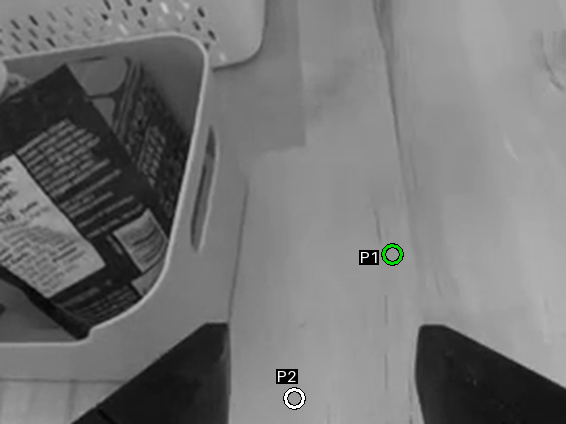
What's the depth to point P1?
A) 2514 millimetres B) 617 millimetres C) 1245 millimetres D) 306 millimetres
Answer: D)
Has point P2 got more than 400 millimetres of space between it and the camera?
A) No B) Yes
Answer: A)
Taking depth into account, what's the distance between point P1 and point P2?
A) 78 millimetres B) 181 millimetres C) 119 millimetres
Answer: A)
